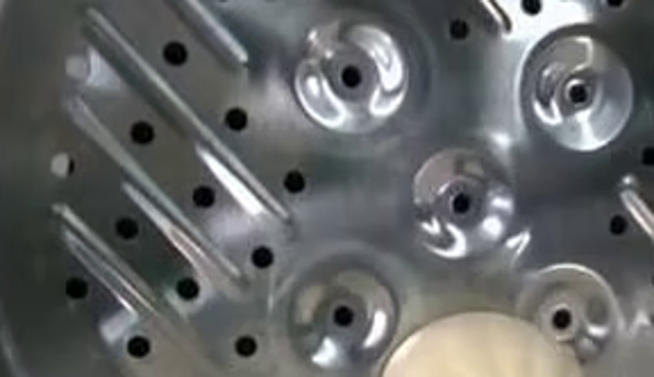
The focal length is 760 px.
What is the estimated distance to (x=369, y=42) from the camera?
235 millimetres

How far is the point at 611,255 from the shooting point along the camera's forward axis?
0.239 m

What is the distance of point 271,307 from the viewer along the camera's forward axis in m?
0.237

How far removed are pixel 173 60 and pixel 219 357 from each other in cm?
9.0

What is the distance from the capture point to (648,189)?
9.36 inches

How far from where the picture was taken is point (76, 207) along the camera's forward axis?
0.768 feet

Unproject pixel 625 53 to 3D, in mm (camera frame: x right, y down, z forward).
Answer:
(96, -44, 236)

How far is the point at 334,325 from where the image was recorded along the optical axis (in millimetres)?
238

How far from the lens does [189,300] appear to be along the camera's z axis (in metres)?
0.236

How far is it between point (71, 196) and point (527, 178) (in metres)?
0.137

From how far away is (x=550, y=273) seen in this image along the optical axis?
9.40 inches

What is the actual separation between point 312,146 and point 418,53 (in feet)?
0.142

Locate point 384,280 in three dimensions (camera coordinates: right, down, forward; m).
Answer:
(0.019, 0.029, 0.238)

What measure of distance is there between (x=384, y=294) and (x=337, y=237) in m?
0.023
